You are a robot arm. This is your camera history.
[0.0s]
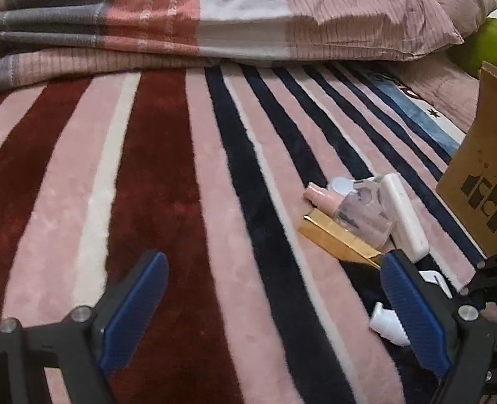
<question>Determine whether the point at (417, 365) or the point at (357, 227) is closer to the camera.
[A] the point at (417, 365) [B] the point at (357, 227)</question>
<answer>A</answer>
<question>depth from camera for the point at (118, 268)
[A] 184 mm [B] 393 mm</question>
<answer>A</answer>
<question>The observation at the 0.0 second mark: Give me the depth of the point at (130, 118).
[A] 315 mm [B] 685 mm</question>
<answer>A</answer>
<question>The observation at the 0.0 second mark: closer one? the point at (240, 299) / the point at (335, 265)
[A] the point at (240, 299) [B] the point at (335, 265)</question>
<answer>A</answer>
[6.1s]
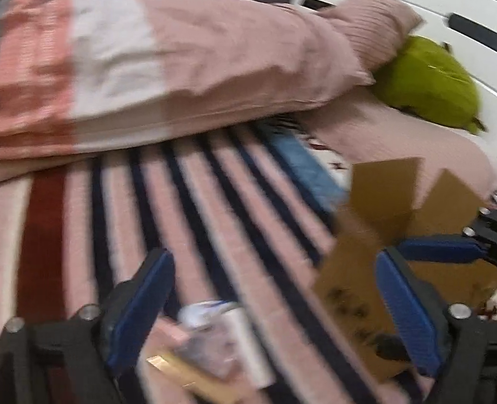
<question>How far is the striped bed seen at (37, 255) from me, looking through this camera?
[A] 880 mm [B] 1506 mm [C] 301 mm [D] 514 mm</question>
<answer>C</answer>
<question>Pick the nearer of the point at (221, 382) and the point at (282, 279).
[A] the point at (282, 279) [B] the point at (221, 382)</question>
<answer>B</answer>
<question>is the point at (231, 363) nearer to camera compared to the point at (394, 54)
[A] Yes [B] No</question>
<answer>A</answer>
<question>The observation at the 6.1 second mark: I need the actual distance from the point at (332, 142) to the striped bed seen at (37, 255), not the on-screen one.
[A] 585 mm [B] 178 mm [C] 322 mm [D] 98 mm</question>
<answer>A</answer>
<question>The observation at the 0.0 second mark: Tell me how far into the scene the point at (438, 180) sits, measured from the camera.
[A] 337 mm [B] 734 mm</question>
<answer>A</answer>
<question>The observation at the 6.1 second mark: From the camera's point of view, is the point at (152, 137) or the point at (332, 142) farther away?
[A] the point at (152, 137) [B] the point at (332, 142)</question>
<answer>B</answer>
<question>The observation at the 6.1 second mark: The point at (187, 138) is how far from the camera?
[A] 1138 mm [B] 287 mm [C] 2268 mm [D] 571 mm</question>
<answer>D</answer>
